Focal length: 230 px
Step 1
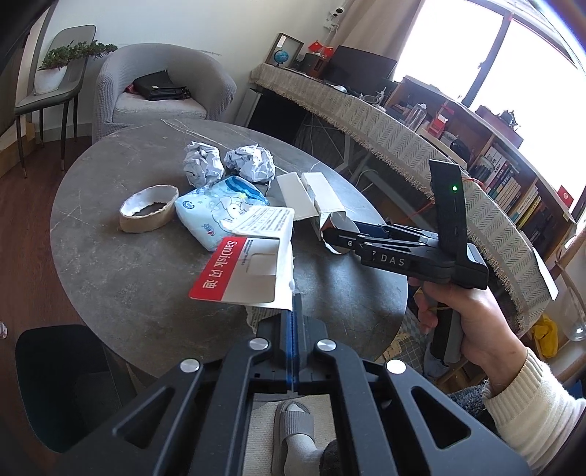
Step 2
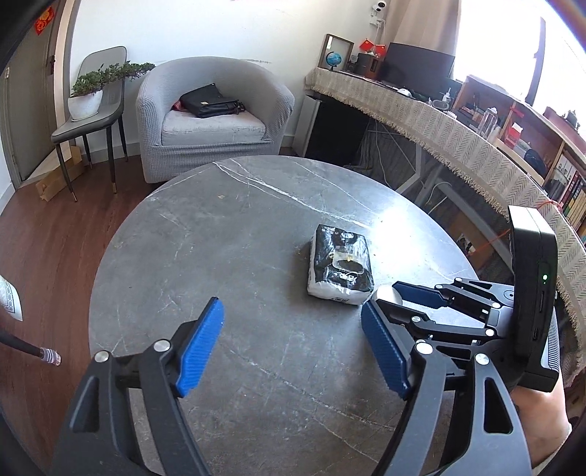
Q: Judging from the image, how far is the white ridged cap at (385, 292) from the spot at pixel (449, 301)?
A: ~6.4 cm
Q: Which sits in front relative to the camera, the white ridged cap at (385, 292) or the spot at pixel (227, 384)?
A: The spot at pixel (227, 384)
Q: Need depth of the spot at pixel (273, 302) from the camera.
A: ~17.8 cm
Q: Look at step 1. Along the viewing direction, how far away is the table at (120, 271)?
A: ~12.6 cm
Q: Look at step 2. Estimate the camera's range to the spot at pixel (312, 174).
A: ~34.5 cm
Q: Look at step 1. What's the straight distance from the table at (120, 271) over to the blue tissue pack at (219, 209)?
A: ~9.6 cm
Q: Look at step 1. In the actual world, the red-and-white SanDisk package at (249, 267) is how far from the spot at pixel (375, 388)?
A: ~7.7 cm
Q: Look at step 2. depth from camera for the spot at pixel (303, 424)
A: ~11.3 cm
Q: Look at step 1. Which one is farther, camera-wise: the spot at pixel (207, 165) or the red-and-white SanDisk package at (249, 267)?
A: The spot at pixel (207, 165)
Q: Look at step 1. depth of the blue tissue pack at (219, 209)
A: ~18.2 cm
